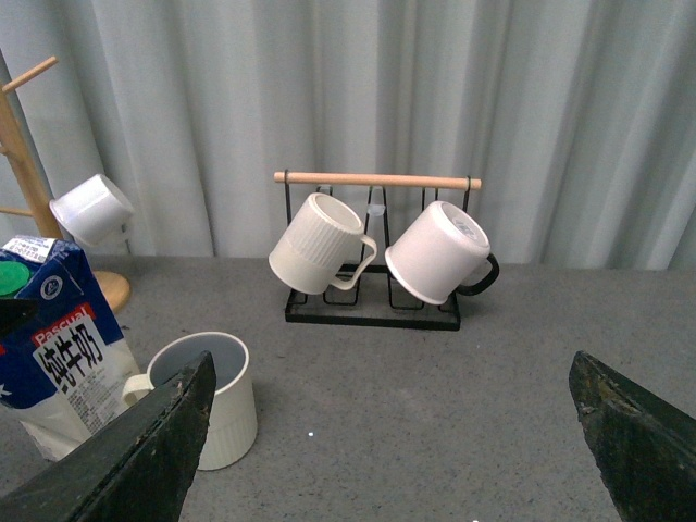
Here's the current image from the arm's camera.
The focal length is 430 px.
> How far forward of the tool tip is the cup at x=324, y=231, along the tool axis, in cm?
35.6 cm
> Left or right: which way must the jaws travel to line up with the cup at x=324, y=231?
Left
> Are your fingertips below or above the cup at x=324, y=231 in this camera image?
Below
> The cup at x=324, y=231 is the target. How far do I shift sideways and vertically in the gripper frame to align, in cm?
Left by 3.6 cm and down by 13.5 cm
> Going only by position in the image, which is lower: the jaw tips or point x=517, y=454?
Point x=517, y=454
